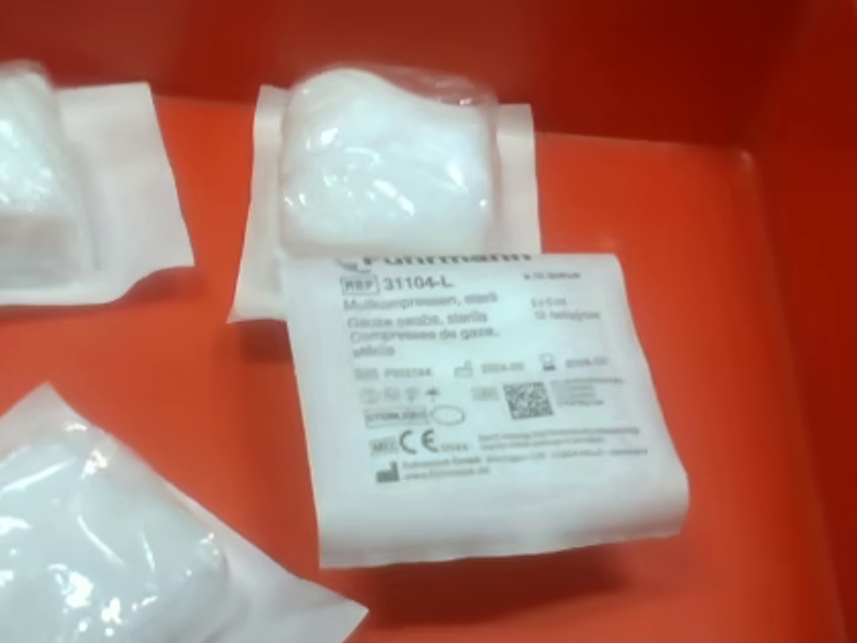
The camera is separated from the bandage packet @ (477, 395) by 237 millimeters.
Measured across, the bandage packet @ (477, 395) comes to 70 millimeters.
